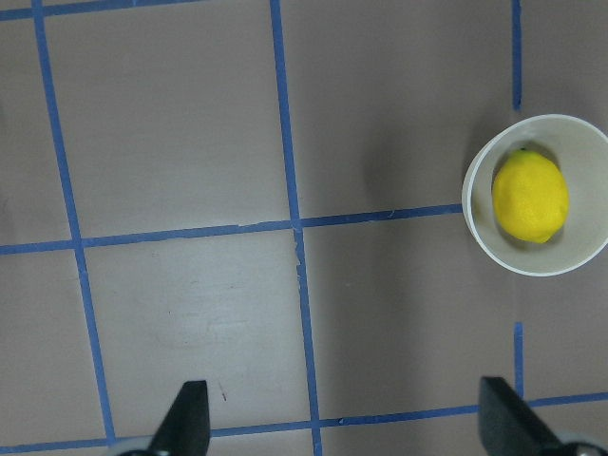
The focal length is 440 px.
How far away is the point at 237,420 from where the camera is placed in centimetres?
51.5

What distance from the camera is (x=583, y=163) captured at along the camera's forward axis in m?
0.432

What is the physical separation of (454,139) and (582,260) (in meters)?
0.171

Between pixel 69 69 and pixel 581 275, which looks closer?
pixel 69 69

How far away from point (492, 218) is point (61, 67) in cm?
47.8

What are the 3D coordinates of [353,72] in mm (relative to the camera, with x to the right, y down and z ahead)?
(49, -162, 454)

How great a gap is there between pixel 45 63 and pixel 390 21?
0.355 meters

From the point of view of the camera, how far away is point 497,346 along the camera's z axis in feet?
1.653

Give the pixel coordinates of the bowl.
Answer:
(475, 223)

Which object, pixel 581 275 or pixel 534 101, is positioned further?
pixel 581 275

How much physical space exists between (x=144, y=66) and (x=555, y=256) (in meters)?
0.456

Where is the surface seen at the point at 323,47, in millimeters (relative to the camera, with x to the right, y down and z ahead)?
(17, -187, 450)

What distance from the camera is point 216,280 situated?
0.488 meters

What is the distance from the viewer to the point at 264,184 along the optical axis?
0.471 meters

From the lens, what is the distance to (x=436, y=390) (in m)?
0.512

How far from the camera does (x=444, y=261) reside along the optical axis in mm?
487

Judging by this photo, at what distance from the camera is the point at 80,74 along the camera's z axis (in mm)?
451

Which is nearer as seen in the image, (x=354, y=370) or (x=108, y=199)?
(x=108, y=199)
